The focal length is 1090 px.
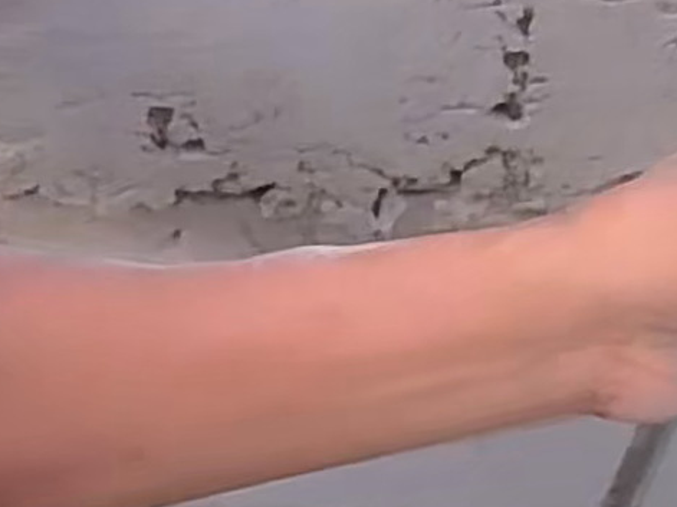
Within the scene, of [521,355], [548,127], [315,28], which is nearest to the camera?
[521,355]

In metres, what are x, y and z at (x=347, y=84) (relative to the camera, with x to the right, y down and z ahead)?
(0.004, -0.066, 0.435)

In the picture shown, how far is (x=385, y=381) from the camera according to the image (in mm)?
308

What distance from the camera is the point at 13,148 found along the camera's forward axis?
479 millimetres

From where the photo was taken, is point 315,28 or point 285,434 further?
point 315,28

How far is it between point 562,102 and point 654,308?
16.0 cm

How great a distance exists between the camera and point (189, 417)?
0.313m

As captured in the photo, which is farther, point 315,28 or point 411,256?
point 315,28

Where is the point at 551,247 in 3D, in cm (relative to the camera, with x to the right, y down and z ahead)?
(5.9, -0.1, 30.2)

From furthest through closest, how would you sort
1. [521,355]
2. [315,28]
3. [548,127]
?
[548,127] > [315,28] > [521,355]

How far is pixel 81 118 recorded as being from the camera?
459 mm

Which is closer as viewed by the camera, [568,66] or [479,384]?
[479,384]

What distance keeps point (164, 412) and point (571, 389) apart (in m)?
0.116

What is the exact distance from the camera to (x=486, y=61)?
1.382 feet

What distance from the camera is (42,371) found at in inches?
12.29

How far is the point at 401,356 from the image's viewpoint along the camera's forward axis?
0.305 meters

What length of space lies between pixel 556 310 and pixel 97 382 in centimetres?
13.1

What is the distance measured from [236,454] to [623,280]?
0.122 m

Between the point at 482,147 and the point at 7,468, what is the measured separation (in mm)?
241

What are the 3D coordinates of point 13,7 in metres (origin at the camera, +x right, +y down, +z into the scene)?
(-0.115, -0.086, 0.409)

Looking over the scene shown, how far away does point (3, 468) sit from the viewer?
12.50 inches

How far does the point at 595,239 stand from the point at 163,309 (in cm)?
12.4

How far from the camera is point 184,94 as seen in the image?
445mm
